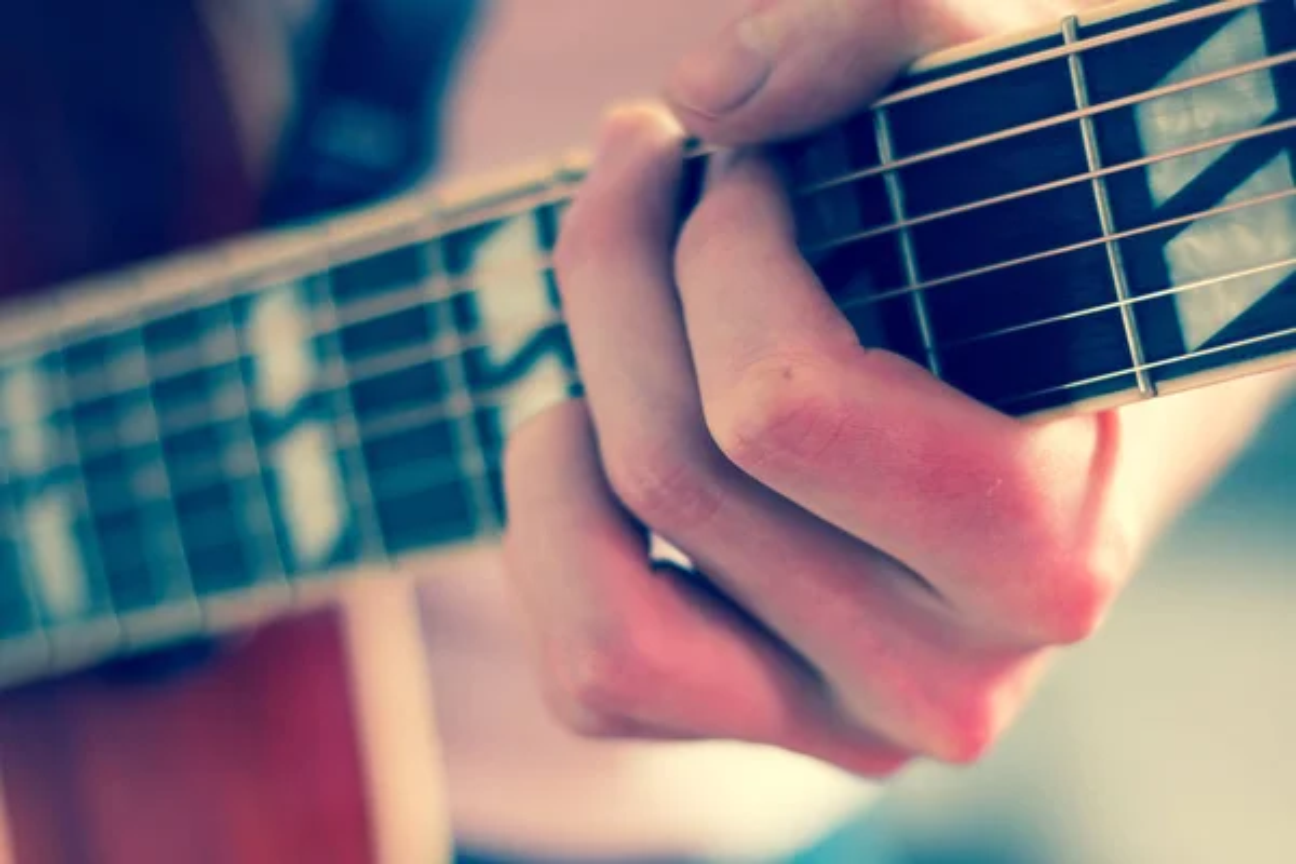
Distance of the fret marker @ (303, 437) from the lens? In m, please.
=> 0.294 m.
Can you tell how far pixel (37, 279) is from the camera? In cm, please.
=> Its depth is about 36.9 cm.
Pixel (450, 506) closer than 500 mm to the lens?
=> Yes.
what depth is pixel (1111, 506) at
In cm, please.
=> I'd estimate 22.3 cm.
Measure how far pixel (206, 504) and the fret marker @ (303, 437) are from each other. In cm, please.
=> It comes to 2.9 cm.
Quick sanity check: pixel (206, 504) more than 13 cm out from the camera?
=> Yes.
